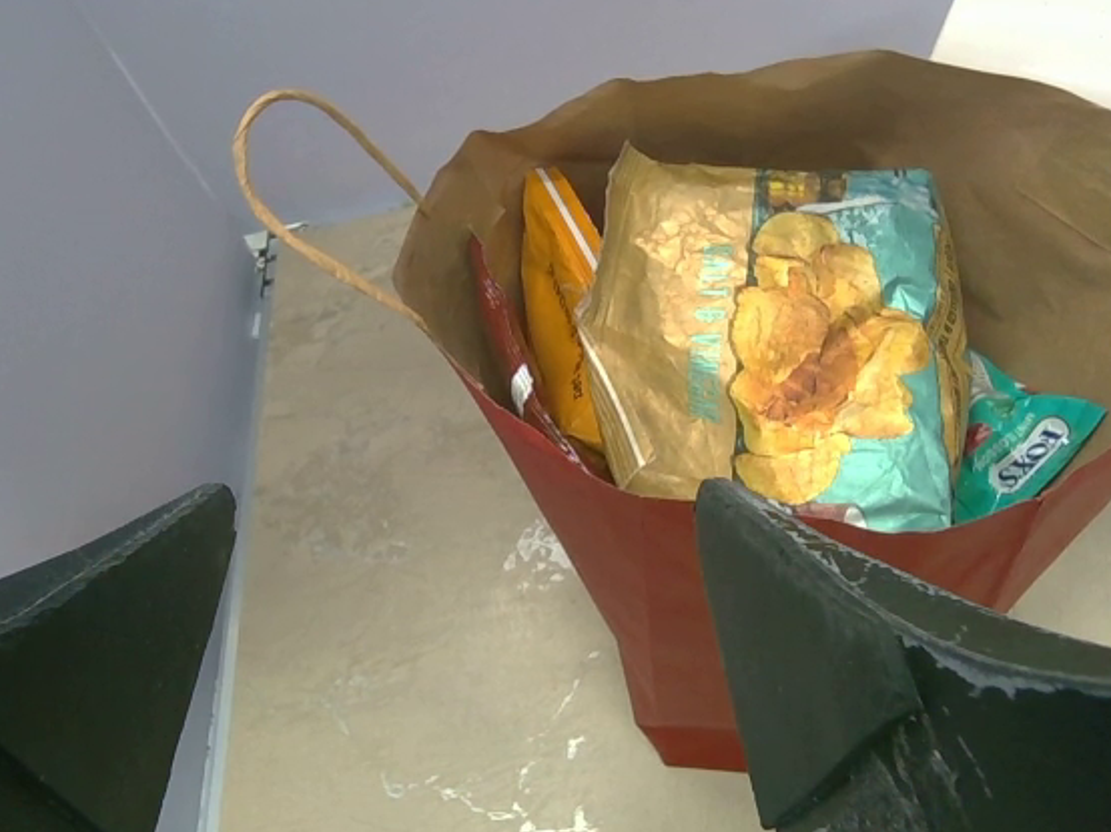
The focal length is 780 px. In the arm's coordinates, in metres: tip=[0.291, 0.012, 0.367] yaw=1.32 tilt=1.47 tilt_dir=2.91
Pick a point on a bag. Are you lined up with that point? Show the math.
Bag: pixel (656, 610)
Going straight down, the gripper lands at: (625, 783)
Offset right in the picture ≈ 0.031 m
Offset up in the picture ≈ 0.031 m
Picture right, in the arm's axes = (cos(yaw), sin(yaw)) = (cos(1.32), sin(1.32)) = (0.248, 0.969)
Picture up, in the arm's axes = (-sin(yaw), cos(yaw)) = (-0.969, 0.248)
Move = offset right × picture right + offset up × picture up = 0.031 × (0.248, 0.969) + 0.031 × (-0.969, 0.248) = (-0.022, 0.038) m
Goal = tip + move = (0.291, 0.012) + (-0.022, 0.038) = (0.269, 0.050) m
Length of the move = √((-0.022)² + 0.038²) = 0.044 m
Lined up (within 0.02 m)? 0.044 ≥ 0.02, so no
